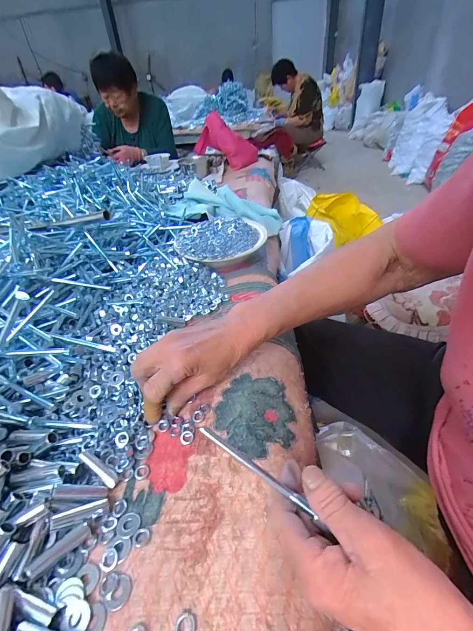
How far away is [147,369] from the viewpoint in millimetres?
309

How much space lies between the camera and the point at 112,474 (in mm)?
274

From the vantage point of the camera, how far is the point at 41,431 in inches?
11.21

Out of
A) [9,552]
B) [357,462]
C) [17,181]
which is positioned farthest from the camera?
[17,181]

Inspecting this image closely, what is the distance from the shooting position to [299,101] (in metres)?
2.412

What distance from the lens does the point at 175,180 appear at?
0.990 m

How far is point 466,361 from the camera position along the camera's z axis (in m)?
0.248

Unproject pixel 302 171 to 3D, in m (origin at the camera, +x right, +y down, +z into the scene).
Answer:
(0.567, -1.232, 2.615)

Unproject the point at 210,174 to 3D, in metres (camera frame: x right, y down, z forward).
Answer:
(-0.095, -0.518, 1.128)

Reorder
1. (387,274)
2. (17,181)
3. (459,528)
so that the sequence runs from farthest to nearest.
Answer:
(17,181) > (387,274) > (459,528)

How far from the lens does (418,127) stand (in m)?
2.110

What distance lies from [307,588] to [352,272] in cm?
29.2

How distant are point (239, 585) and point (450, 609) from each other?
12.2 centimetres

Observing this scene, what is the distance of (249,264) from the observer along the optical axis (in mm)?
556

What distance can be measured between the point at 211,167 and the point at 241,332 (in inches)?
41.03

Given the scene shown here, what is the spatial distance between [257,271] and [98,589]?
0.437 metres

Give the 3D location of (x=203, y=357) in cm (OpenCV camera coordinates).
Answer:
(-3.2, 4.2, 30.2)

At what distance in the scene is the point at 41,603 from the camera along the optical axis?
202mm

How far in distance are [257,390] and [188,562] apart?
159mm

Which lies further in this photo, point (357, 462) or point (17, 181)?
point (17, 181)

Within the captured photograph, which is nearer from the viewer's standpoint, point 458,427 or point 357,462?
point 458,427

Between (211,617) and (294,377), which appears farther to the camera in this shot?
(294,377)

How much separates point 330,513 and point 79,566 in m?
0.189
